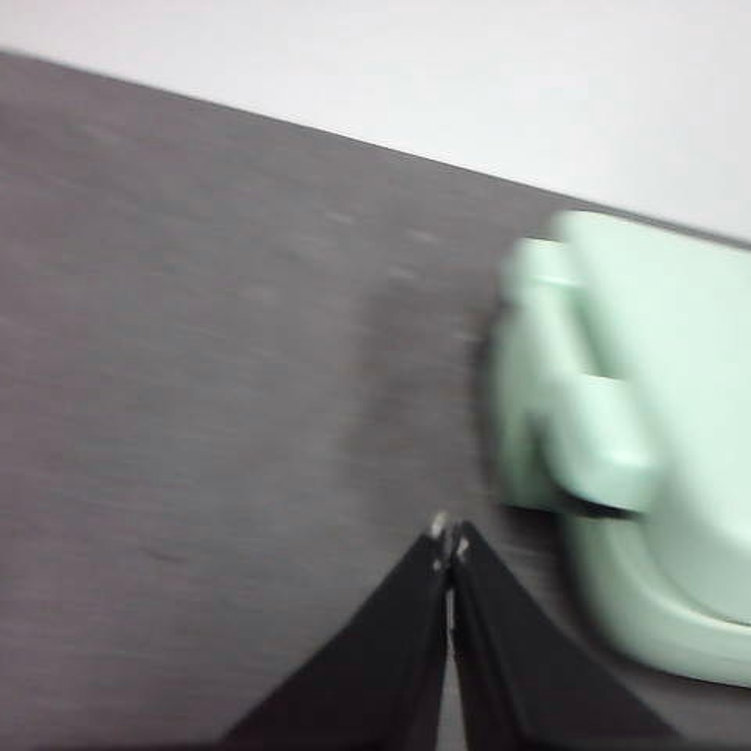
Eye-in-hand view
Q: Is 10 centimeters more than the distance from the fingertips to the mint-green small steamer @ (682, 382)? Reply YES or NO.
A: NO
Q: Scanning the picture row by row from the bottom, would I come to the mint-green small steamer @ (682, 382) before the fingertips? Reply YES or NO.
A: NO
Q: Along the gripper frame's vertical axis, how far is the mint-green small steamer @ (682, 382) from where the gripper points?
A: 2.4 centimeters down
